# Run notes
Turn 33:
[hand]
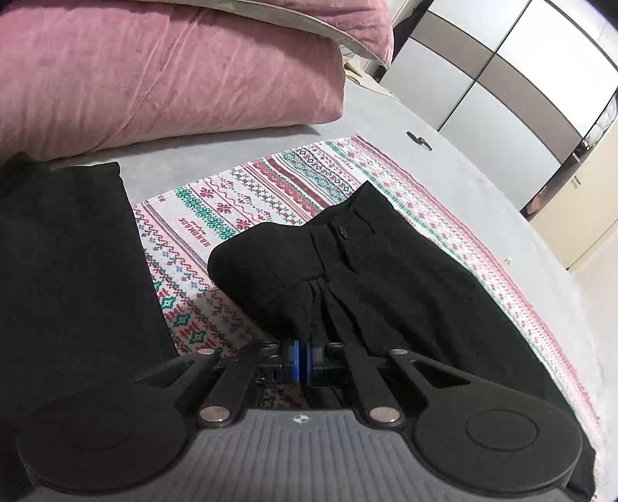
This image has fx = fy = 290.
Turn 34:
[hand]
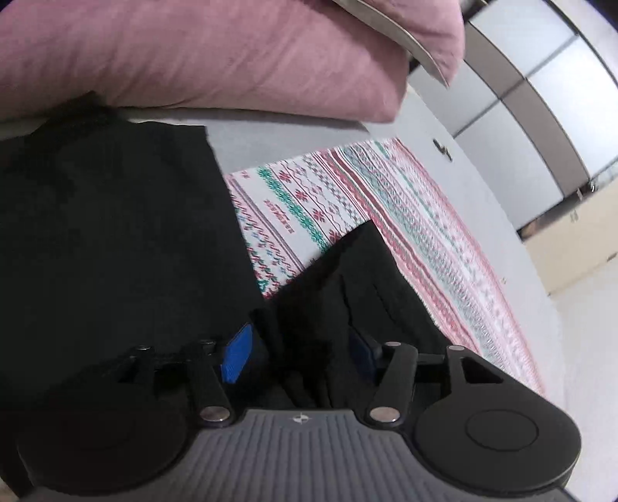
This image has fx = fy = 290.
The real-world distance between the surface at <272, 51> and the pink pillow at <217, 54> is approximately 6.0 cm.
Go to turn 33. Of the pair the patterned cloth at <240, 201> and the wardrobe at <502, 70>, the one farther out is the wardrobe.
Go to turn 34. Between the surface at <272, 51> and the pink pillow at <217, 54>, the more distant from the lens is the surface at <272, 51>.
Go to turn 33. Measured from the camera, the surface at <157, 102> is 23.5 cm away.
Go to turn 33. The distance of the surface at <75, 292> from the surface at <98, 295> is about 1.9 cm.
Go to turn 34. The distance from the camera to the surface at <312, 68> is 27.0 cm.
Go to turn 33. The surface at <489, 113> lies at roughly 139.9 cm from the camera.
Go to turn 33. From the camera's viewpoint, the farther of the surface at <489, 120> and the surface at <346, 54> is the surface at <489, 120>.
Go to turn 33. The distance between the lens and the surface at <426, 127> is 106.9 cm.
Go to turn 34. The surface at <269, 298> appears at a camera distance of 21.6 cm.
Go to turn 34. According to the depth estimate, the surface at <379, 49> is 30.2 cm from the camera.
